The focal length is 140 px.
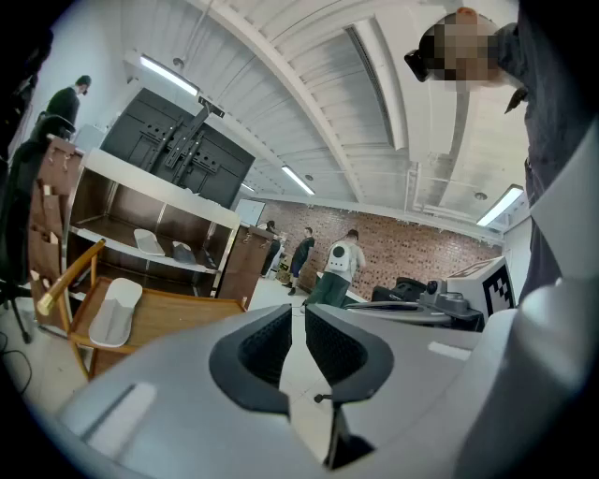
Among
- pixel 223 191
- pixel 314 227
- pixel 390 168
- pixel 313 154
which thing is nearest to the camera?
pixel 223 191

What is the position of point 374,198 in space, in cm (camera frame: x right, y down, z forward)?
(197.2, -105.1, 342.6)

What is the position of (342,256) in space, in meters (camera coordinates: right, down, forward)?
(0.639, 0.285, 2.108)

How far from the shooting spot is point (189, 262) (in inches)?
21.39

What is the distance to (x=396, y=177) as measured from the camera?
2.325 m

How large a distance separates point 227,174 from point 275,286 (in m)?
2.617

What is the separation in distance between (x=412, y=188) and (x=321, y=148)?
1.963 metres

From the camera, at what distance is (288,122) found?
2089 millimetres

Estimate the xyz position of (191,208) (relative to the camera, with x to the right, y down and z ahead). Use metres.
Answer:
(-0.445, -0.123, 0.488)

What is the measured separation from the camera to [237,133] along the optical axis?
249.0 cm

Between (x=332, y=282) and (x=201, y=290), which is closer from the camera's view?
(x=201, y=290)

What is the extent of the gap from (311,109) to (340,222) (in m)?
2.806

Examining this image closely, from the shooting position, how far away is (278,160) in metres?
3.420

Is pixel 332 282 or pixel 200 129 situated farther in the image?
pixel 332 282

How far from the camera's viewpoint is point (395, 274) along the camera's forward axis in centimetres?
272.9

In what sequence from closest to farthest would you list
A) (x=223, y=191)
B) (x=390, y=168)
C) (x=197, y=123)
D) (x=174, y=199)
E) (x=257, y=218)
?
(x=174, y=199), (x=197, y=123), (x=223, y=191), (x=390, y=168), (x=257, y=218)

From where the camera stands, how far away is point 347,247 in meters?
2.182

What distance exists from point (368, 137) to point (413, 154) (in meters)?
0.822

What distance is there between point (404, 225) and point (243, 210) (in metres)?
4.079

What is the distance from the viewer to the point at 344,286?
7.582 feet

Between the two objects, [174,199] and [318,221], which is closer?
[174,199]

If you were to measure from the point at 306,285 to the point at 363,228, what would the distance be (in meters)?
2.124

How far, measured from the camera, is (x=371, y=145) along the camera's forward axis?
6.327 feet
